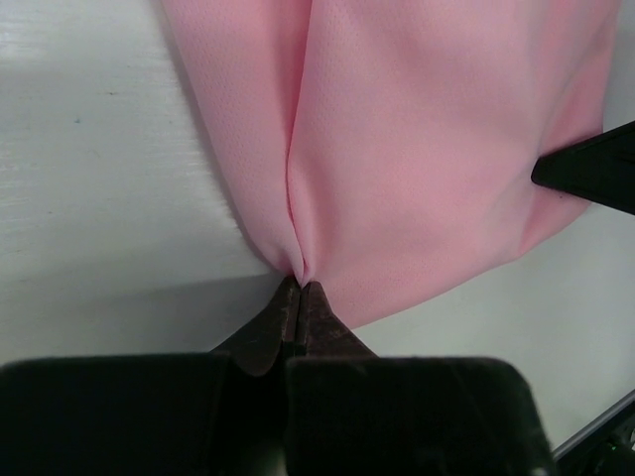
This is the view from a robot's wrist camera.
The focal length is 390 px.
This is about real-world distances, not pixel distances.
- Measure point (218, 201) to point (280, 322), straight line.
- I'd say 1.9 inches.
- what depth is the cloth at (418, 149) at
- Depth: 6.0 inches.
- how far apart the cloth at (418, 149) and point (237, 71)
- Estimated: 2.9 inches.
